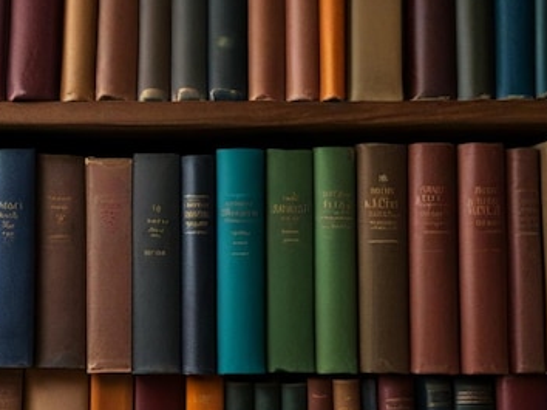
The distance from the camera to the navy blue book at column 156, row 263 is 1.74 metres.
Looking through the camera, pixel column 371, row 95 is about 1.73 metres away.
From the viewpoint of this photo, pixel column 61, row 211 is 1.76 metres away.
Measured in 3D, the distance from the navy blue book at column 156, row 263 to pixel column 371, row 95 is 0.27 metres.
